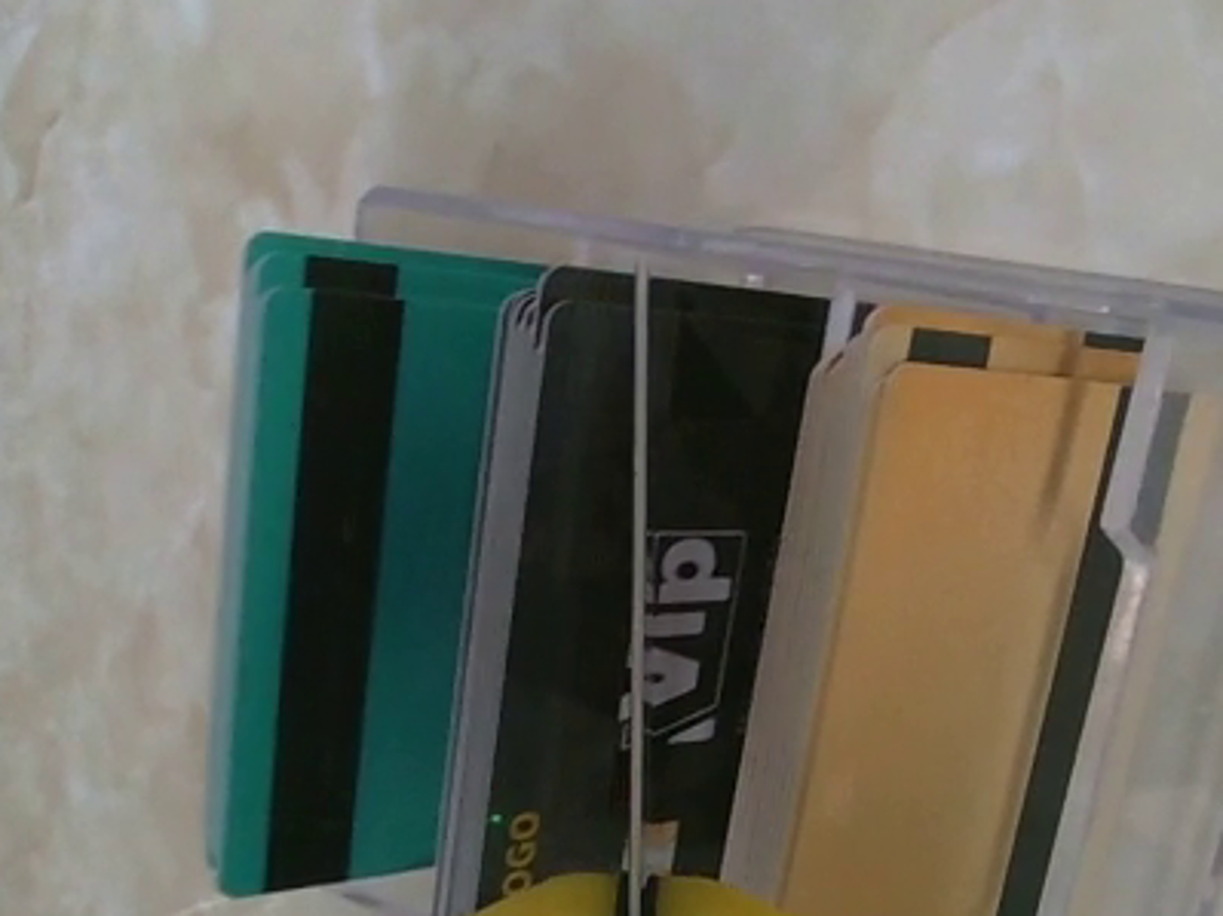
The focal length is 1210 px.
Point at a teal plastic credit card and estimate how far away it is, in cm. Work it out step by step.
Position in the image: (363, 341)
Edges: (318, 885), (395, 249)
Apparent size = sqrt((395 - 318)^2 + (885 - 249)^2) = 641 px
Actual size ≈ 9.0 cm
Depth = focal length * actual size / apparent size = 1210 * 9.0 / 641 = 17.0 cm
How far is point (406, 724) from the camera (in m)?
0.173
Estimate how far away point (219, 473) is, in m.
0.290
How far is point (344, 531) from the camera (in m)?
0.163
